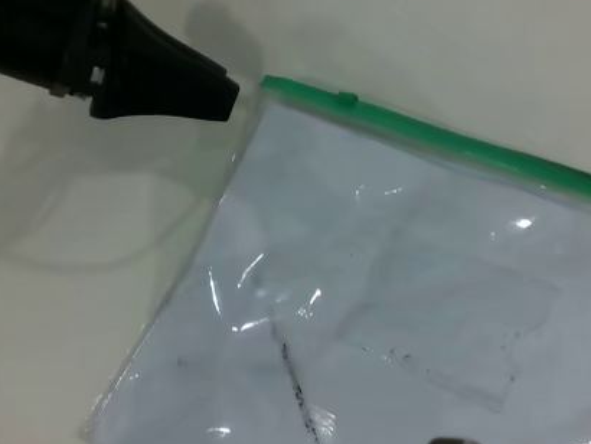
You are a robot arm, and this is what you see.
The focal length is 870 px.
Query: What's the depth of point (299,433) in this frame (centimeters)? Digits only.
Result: 38.4
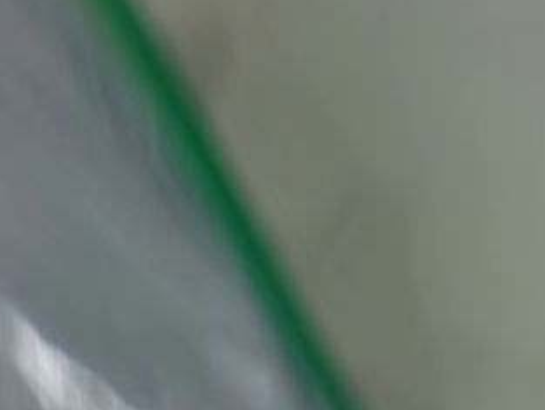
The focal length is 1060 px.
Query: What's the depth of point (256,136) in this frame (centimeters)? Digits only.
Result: 36.0
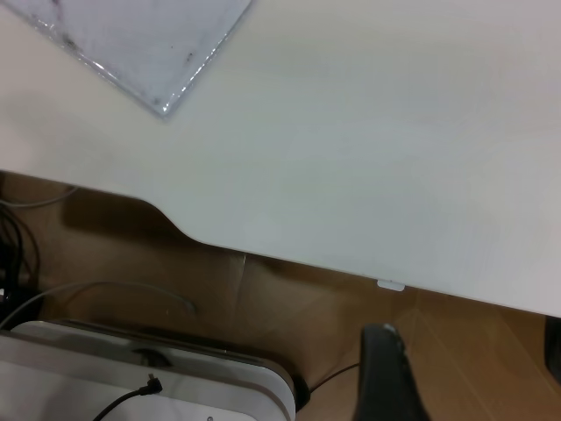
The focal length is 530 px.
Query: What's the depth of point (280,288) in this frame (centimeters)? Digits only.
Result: 110.8
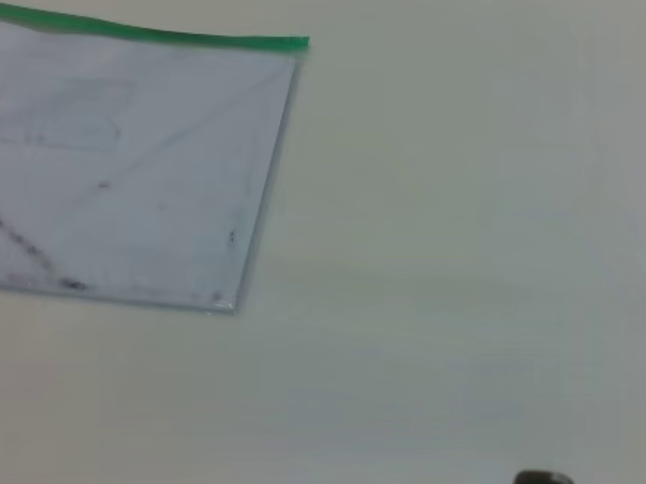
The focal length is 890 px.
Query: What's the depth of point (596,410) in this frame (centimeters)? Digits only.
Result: 49.2
